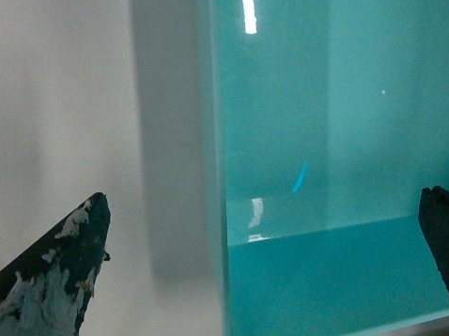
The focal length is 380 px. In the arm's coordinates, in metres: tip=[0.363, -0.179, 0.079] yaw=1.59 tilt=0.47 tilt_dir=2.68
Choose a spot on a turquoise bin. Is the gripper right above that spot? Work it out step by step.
Turquoise bin: at (363, 7)
Spot straight below the gripper: (192, 124)
Error right in the image ≈ 0.134 m
Error up in the image ≈ 0.081 m
Image right, in the arm's axes = (cos(yaw), sin(yaw)) = (cos(1.59), sin(1.59)) = (-0.019, 1.000)
Image up, in the arm's axes = (-sin(yaw), cos(yaw)) = (-1.000, -0.019)
Move = error right × image right + error up × image up = 0.134 × (-0.019, 1.000) + 0.081 × (-1.000, -0.019) = (-0.084, 0.132) m
Goal = tip + move = (0.363, -0.179) + (-0.084, 0.132) = (0.279, -0.047) m
Distance to move = √((-0.084)² + 0.132²) = 0.156 m
Lined up (within 0.02 m)? 0.156 ≥ 0.02, so no
